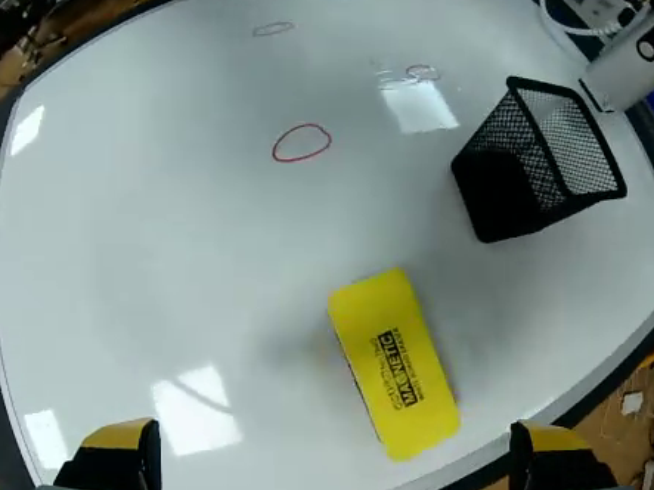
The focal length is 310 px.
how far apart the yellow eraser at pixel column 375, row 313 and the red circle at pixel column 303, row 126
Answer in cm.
15.1 centimetres
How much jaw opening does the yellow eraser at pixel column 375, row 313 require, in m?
0.049 metres
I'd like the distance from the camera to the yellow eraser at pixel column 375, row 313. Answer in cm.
17.4 centimetres
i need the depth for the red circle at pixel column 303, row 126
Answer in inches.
8.4 inches
